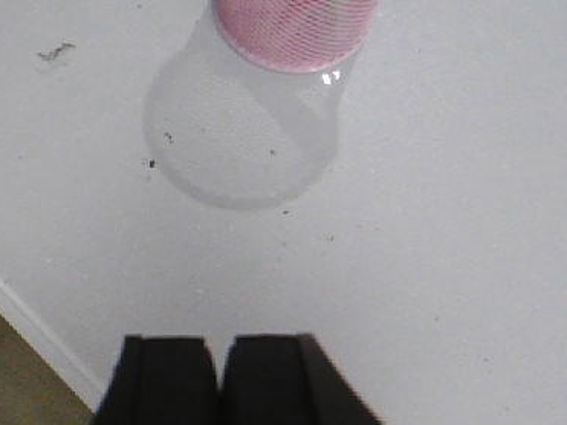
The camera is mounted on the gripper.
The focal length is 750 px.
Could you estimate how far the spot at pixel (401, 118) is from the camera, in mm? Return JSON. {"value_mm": 371}
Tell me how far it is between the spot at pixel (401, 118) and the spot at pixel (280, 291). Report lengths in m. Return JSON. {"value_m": 0.106}
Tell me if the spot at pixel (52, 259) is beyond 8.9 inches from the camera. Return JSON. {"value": true}
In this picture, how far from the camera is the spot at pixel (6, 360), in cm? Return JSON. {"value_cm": 101.3}
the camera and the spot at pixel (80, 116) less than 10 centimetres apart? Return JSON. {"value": false}
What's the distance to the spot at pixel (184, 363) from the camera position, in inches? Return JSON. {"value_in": 4.2}
